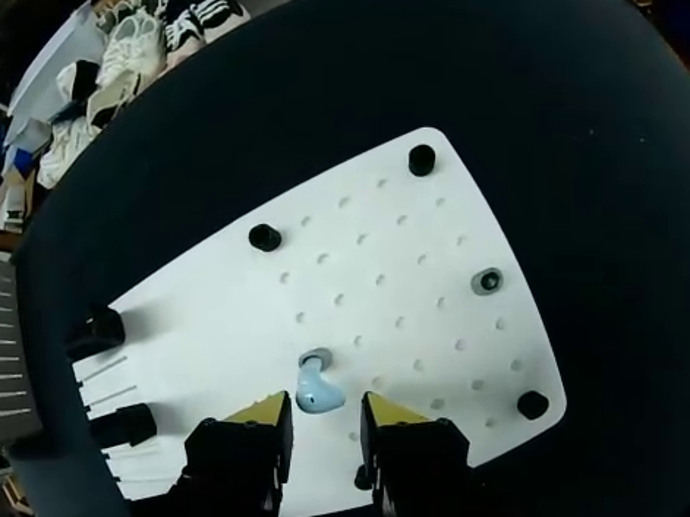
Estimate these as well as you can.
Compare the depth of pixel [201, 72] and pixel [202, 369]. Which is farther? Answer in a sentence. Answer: Pixel [201, 72] is the farther one.
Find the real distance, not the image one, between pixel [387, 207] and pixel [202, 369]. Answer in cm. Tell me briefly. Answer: Close to 12.3 centimetres.
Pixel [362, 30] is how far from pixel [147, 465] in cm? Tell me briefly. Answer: Looks like 32.8 centimetres.
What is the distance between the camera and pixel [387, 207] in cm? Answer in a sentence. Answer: That's 13.8 centimetres.
